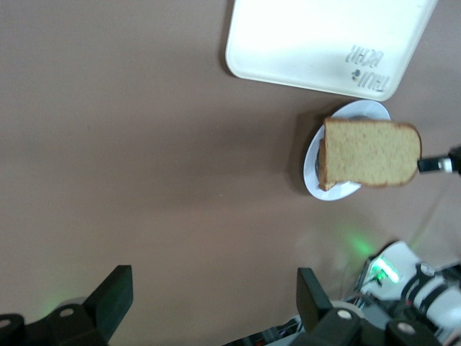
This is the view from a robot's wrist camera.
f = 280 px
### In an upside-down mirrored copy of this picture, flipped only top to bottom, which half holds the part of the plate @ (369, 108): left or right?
Right.

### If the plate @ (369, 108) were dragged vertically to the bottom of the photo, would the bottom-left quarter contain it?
No.

